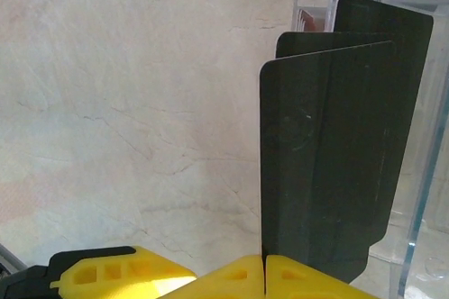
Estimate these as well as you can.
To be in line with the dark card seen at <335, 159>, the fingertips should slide two centimetres to the right.
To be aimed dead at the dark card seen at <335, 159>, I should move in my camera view up.
